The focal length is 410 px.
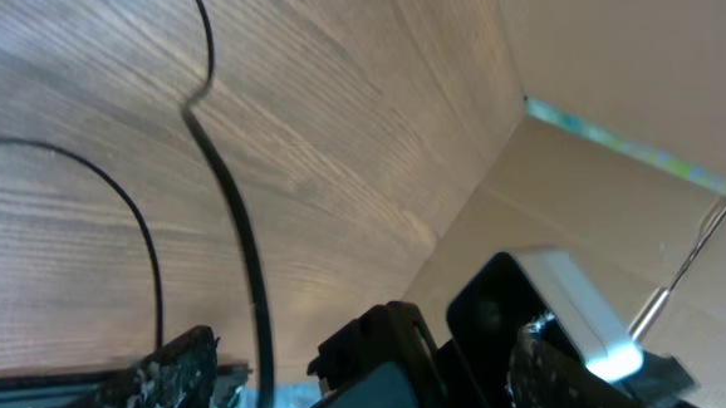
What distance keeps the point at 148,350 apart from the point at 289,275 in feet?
0.71

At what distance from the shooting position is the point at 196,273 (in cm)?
51.5

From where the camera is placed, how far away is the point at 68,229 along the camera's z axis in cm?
38.0

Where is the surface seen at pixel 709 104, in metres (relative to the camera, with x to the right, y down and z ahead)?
(0.524, -0.150, 0.604)

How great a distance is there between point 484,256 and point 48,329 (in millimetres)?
812

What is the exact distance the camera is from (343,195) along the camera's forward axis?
0.65 m

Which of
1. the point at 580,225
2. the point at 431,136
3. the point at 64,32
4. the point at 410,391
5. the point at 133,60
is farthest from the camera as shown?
the point at 580,225

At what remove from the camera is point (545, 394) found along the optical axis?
80 mm

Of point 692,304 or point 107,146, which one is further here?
point 692,304

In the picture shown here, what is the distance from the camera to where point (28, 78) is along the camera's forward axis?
30.8 centimetres

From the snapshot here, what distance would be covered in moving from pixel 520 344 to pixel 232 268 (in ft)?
1.68

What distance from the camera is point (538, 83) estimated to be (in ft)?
2.82

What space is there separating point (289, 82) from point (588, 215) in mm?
722

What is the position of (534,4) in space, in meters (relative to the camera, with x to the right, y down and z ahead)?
(0.270, -0.314, 0.635)

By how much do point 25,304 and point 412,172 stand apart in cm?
57.7

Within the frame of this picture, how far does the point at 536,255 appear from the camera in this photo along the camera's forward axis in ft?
0.39

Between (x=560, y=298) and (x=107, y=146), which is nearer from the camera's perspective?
(x=560, y=298)

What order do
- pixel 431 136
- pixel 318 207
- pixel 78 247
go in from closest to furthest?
pixel 78 247
pixel 318 207
pixel 431 136

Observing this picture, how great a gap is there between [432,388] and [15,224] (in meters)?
0.38

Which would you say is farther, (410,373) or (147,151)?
(147,151)

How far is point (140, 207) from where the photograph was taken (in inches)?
16.49

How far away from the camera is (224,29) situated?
39.1 centimetres

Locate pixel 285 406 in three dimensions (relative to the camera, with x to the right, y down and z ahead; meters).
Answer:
(-0.207, 0.543, 1.091)
